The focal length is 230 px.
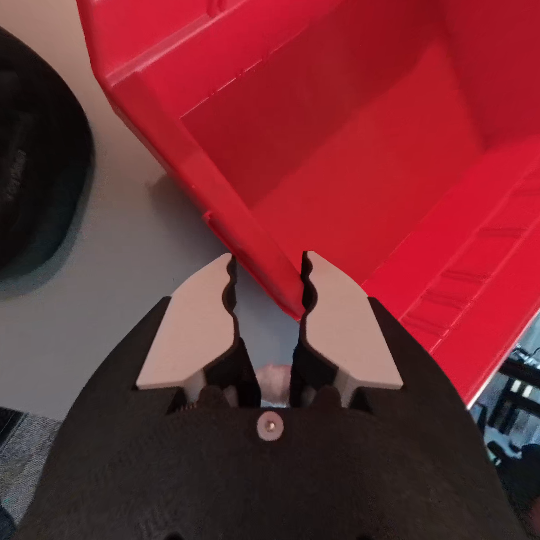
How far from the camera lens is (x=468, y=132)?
0.752 feet

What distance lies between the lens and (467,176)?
9.19 inches

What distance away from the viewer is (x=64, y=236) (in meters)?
0.129

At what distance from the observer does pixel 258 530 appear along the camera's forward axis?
0.037 metres

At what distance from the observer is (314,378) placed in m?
0.073

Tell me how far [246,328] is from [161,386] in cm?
11.6

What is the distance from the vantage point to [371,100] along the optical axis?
0.605 feet

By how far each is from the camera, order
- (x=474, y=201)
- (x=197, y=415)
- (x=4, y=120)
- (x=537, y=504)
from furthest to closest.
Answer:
(x=537, y=504)
(x=474, y=201)
(x=4, y=120)
(x=197, y=415)

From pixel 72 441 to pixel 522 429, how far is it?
287.9cm

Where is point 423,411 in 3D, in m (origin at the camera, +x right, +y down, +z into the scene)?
(0.038, 0.035, 0.057)

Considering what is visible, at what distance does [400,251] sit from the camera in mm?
215

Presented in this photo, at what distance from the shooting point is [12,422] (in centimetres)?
16.7

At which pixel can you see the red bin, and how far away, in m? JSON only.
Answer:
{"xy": [365, 152], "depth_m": 0.190}

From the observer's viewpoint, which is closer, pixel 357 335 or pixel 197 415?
pixel 197 415

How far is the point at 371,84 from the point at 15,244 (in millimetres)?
257

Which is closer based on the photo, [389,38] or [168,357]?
[168,357]

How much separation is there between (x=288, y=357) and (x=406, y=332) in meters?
0.130

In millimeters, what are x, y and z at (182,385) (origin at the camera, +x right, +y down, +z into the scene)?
(-24, 31, 62)
